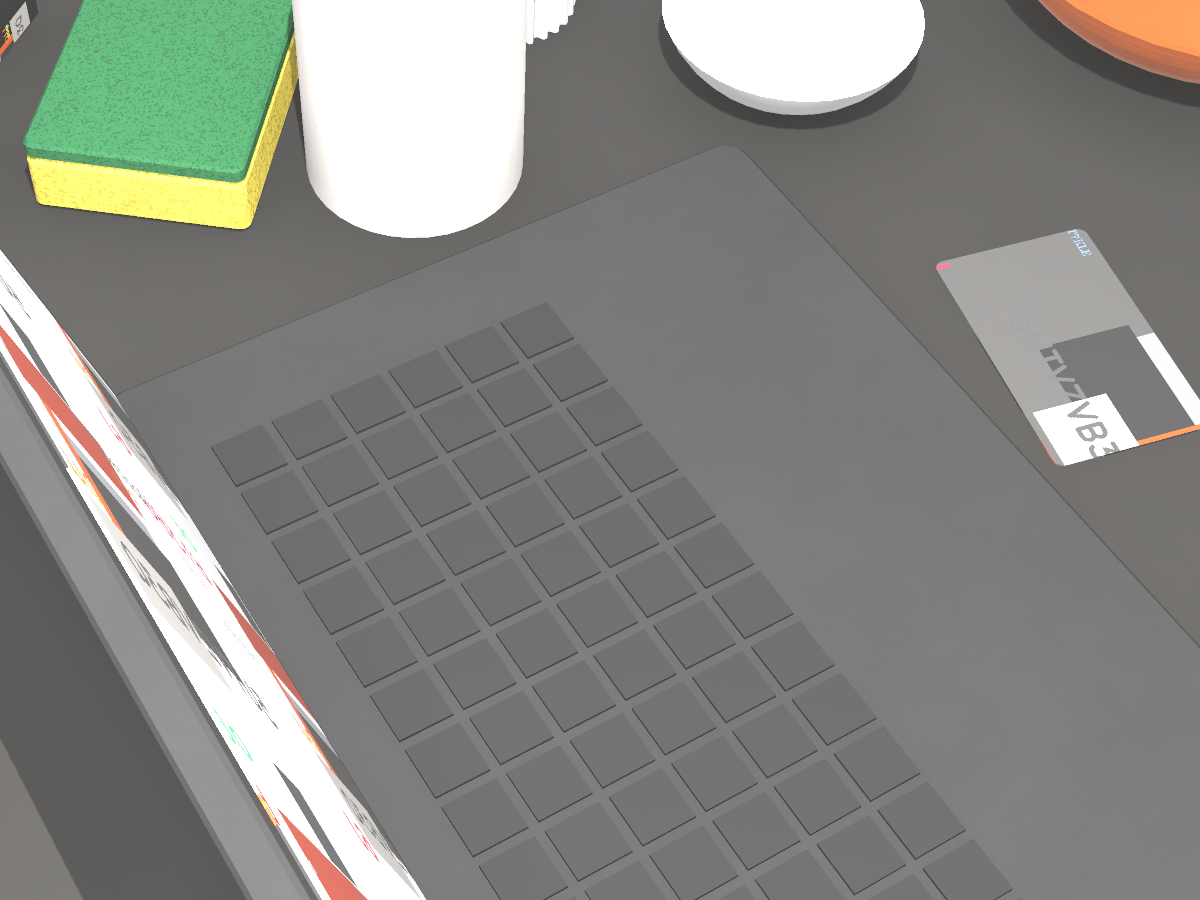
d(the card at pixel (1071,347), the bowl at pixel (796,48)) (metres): 0.152
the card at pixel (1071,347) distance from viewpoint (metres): 0.657
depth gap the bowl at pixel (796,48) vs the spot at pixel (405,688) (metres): 0.175
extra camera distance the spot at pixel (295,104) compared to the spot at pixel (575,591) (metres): 0.130
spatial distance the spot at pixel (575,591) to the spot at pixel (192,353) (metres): 0.148
